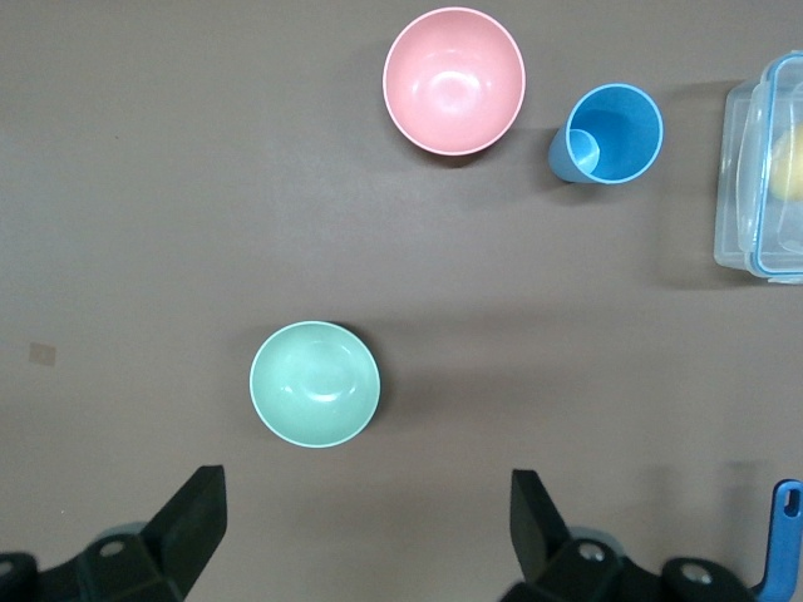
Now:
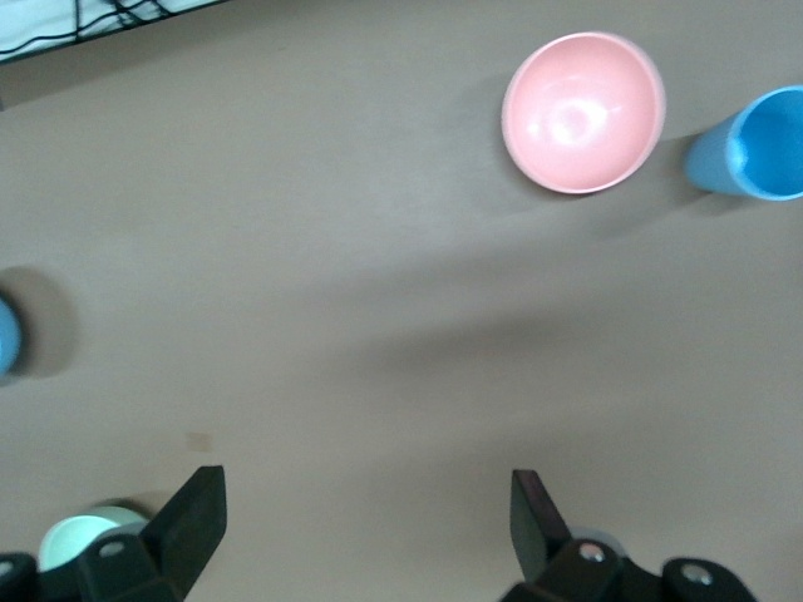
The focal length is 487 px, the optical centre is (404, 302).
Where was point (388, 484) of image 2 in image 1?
[236, 422]
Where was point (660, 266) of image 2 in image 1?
[517, 241]
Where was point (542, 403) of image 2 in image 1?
[395, 358]
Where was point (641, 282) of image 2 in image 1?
[498, 254]
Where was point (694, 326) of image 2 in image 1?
[541, 303]
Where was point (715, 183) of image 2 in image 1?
[564, 165]
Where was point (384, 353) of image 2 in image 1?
[249, 288]
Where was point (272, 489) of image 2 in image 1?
[117, 415]
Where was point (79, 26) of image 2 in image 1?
out of view
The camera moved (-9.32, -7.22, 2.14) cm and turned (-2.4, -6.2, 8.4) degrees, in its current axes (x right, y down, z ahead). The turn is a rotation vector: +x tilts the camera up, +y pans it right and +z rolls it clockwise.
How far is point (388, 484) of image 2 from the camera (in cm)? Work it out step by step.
Match in image 1: (236, 422)
Lens distortion: small
Corrected for the turn = (236, 422) rotated by (2.4, 6.2, -8.4) degrees = (311, 416)
Parallax in x = 311 - 388 = -77 px
Pixels from centre = 311 - 404 = -93 px
Depth = (focal length · move right - pixels from centre · move ahead) / parallax = (487 · (-9.32) - (-93) · 2.14) / (-77) = (-4538.84 - (-199.02)) / (-77) = -4339.82 / (-77) = 56.4 cm
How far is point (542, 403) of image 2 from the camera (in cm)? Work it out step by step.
Match in image 1: (395, 358)
Lens distortion: small
Corrected for the turn = (395, 358) rotated by (2.4, 6.2, -8.4) degrees = (454, 335)
Parallax in x = 454 - 542 = -88 px
Pixels from centre = 454 - 404 = 50 px
Depth = (focal length · move right - pixels from centre · move ahead) / parallax = (487 · (-9.32) - 50 · 2.14) / (-88) = (-4538.84 - 107) / (-88) = -4645.84 / (-88) = 52.8 cm
